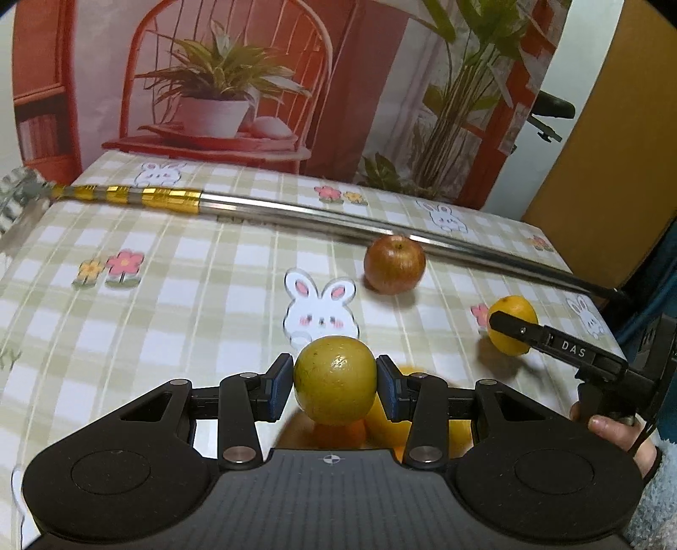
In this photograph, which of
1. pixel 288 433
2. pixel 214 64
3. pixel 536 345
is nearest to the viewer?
pixel 288 433

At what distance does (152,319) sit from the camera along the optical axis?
244 millimetres

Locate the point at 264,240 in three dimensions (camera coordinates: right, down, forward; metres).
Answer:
(-0.077, -0.052, 0.348)

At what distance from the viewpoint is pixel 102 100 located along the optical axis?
1.398 ft

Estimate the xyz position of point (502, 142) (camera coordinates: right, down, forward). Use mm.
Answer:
(428, -364, 660)

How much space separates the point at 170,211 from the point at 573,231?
78.2 cm

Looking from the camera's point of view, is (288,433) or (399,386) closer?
(399,386)

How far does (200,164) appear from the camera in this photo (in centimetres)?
44.5

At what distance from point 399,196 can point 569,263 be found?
0.46 m

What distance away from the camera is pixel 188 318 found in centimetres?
25.5

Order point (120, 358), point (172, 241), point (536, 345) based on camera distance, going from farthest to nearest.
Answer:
1. point (172, 241)
2. point (536, 345)
3. point (120, 358)

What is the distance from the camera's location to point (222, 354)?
0.797 feet

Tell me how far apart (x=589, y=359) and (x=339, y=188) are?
41.2 cm

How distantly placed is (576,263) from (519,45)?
20.76 inches

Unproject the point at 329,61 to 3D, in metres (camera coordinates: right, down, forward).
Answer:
(-0.007, -0.426, 0.490)

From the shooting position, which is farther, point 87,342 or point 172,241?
point 172,241

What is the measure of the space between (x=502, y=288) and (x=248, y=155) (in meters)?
0.55

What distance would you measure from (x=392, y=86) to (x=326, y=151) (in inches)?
8.01

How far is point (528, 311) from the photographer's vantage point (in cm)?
27.4

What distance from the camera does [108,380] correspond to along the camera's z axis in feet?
0.64

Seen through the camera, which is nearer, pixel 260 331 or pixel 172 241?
pixel 260 331

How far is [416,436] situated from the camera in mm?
67

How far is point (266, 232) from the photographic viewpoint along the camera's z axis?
35.9cm
